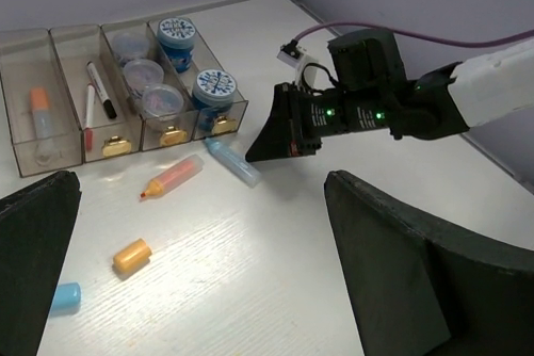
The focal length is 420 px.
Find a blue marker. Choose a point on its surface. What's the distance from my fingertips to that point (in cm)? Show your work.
Where the fingertips would meet: pixel (200, 178), depth: about 14.9 cm
Blue marker: pixel (239, 166), depth: about 59.2 cm
Ahead = object depth - fingertip depth = 59.2 - 14.9 = 44.3 cm
Right of the fingertips: about 3.7 cm
Down from the fingertips: about 3.2 cm
Distance = sqrt(ahead^2 + right^2 + down^2) = sqrt(44.3^2 + 3.7^2 + 3.2^2) = 44.6 cm
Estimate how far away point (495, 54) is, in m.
0.406
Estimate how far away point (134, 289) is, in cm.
45.6
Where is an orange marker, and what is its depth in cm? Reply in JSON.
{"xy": [173, 177], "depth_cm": 55.2}
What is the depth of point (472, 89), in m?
0.405
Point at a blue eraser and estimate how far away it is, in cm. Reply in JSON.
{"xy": [68, 294], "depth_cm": 42.1}
